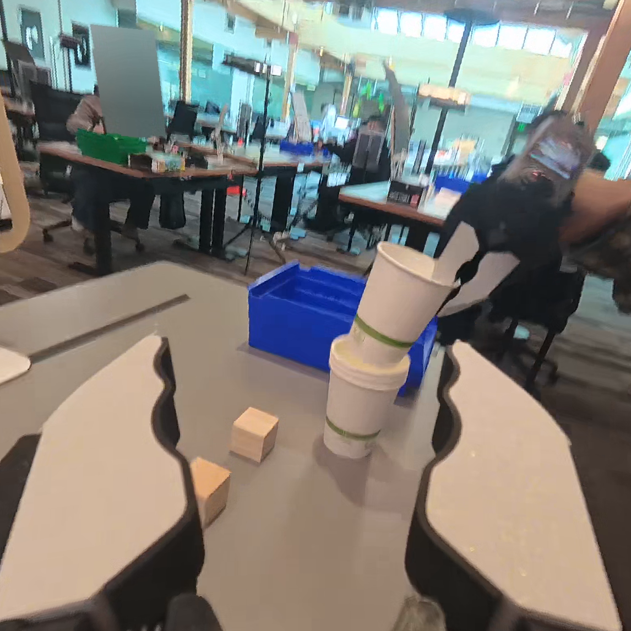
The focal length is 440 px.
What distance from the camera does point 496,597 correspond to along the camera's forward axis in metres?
0.057

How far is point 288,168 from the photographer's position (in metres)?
3.962

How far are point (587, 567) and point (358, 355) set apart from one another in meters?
0.409

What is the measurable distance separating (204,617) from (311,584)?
1.154 feet

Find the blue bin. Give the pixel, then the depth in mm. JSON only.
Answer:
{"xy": [298, 312], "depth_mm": 673}

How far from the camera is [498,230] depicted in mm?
399

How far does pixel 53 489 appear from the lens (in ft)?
0.234

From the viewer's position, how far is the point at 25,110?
4246 mm

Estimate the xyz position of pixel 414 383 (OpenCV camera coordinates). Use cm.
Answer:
(14.8, 10.6, 65.0)

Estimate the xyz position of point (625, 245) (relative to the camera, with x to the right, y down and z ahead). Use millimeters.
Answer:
(273, -57, 404)

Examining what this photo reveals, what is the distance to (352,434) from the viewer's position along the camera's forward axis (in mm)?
497

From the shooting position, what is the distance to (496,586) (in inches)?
2.30

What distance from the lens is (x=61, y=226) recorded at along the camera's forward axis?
10.877ft

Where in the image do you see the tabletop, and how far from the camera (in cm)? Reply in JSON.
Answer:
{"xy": [298, 558], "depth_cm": 36.8}
